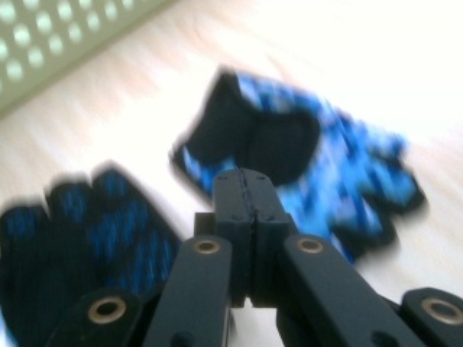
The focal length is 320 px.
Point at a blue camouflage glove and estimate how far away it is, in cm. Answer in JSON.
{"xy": [272, 130], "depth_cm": 17.4}
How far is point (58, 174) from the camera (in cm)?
17.9
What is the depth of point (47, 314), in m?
0.129
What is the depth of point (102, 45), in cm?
22.6
